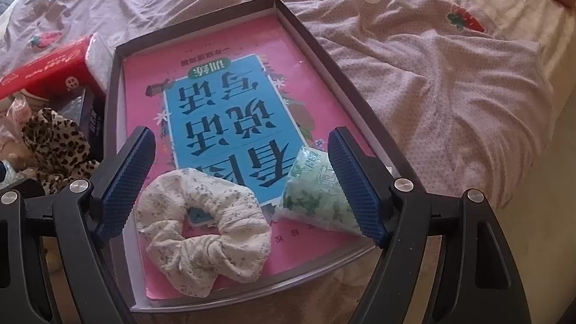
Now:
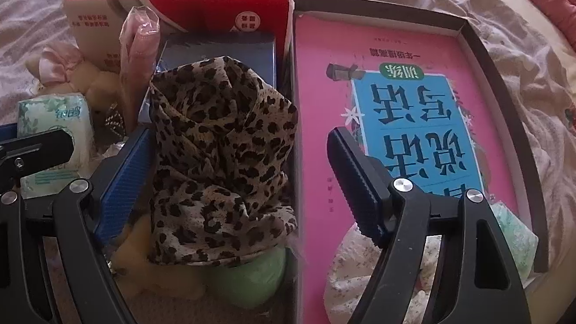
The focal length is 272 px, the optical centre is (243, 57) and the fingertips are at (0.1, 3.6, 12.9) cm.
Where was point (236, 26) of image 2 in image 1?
[68, 87]
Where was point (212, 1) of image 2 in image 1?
[52, 78]
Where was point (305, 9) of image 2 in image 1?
[129, 54]
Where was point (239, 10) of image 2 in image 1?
[65, 78]
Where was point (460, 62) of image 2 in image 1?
[278, 34]
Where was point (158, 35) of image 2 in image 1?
[27, 109]
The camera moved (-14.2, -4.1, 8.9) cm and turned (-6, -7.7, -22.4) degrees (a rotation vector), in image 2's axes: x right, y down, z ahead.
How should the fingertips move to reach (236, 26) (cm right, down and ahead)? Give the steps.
Match in image 1: (68, 87)
Lens distortion: too large to triangulate
Depth by eye ≈ 17.8 cm
Right of the camera = (x - centre x) · depth / focal length = (236 - 243) · 17.8 / 272 = -0.5 cm
Down from the camera = (y - centre y) · depth / focal length = (26 - 57) · 17.8 / 272 = -2.0 cm
Offset = (right, down, depth) - fingertips = (-0.5, -2.0, 17.8) - (0.1, 3.6, 12.9) = (-0.6, -5.6, 4.9) cm
Between the fingers? no
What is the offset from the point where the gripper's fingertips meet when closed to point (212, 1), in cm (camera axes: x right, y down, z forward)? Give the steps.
Match in image 1: (52, 78)
Lens distortion: too large to triangulate
Depth by eye ≈ 17.3 cm
Right of the camera = (x - centre x) · depth / focal length = (212 - 243) · 17.3 / 272 = -2.0 cm
Down from the camera = (y - centre y) · depth / focal length = (1 - 57) · 17.3 / 272 = -3.6 cm
Offset = (right, down, depth) - fingertips = (-2.0, -3.6, 17.3) - (0.1, 3.6, 12.9) = (-2.1, -7.2, 4.4) cm
Between the fingers? no
